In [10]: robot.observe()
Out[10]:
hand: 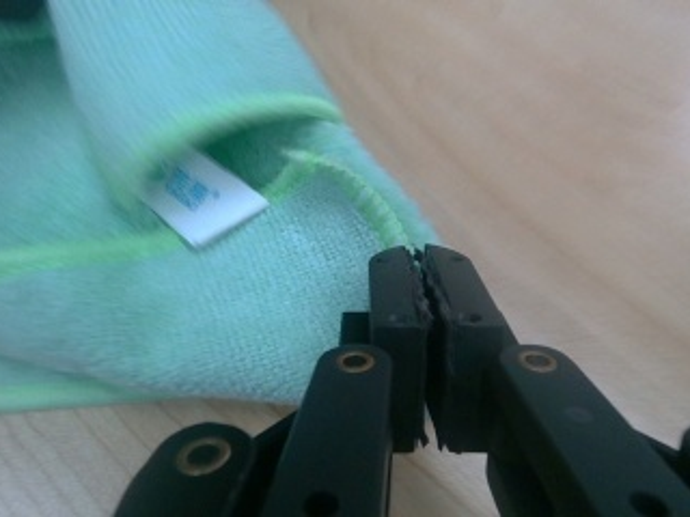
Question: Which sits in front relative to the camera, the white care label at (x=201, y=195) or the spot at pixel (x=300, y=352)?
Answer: The spot at pixel (x=300, y=352) is nearer.

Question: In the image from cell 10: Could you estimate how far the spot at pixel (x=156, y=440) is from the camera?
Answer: About 0.116 m from the camera.

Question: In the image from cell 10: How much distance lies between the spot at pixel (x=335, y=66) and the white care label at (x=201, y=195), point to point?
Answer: The distance is about 0.083 m.

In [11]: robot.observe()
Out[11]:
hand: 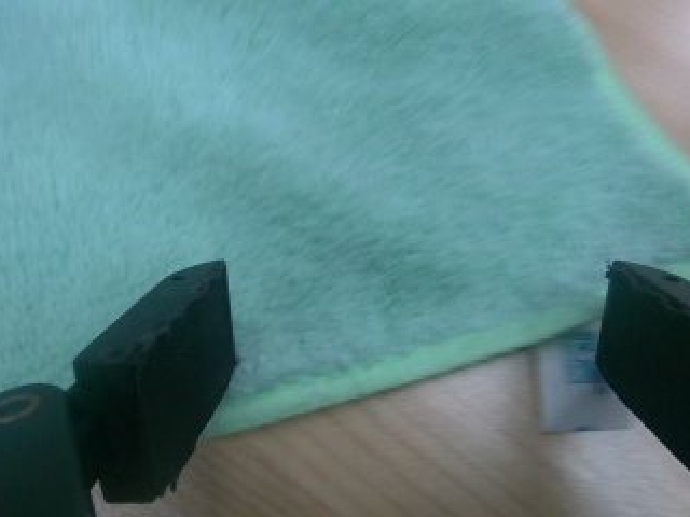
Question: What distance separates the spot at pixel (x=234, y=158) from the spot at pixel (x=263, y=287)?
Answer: Roughly 0.032 m.

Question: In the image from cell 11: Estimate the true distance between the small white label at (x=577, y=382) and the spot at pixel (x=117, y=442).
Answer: Straight line: 0.092 m.

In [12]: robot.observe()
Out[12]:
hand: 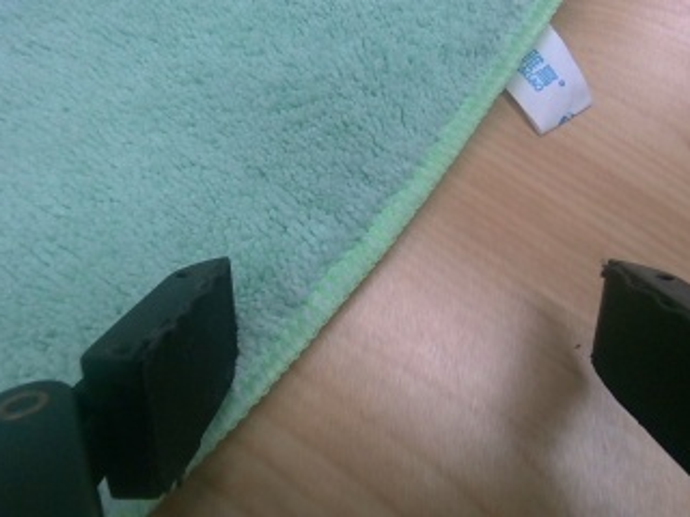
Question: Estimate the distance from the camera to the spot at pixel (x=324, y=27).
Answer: That's 0.120 m.

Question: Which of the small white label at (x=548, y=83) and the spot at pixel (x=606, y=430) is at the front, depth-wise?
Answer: the spot at pixel (x=606, y=430)

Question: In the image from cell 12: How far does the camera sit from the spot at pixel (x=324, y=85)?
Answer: Maybe 0.112 m.

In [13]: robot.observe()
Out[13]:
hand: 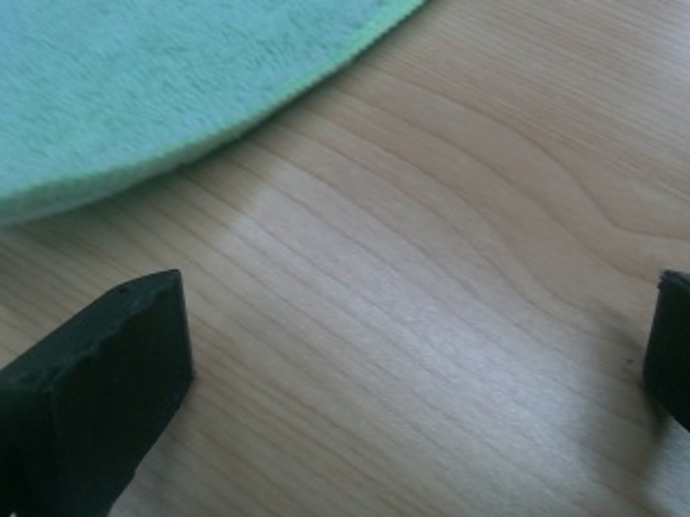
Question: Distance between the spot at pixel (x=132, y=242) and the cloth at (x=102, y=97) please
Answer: Around 0.050 m, point to point.

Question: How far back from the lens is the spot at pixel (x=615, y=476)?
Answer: Its depth is about 0.085 m.

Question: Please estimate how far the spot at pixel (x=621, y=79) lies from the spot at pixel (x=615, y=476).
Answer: Just about 0.105 m.

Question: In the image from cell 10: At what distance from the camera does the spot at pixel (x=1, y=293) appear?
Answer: The depth is 0.122 m.

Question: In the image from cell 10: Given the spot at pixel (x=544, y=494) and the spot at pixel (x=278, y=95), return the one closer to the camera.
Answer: The spot at pixel (x=544, y=494) is closer.

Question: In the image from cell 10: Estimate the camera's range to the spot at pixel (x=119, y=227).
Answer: Around 0.134 m.

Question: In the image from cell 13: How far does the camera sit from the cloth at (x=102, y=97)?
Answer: Roughly 0.136 m from the viewpoint.

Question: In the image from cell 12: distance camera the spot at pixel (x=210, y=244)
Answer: About 0.099 m from the camera.

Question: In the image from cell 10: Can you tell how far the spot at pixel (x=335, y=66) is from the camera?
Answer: It's roughly 0.176 m from the lens.

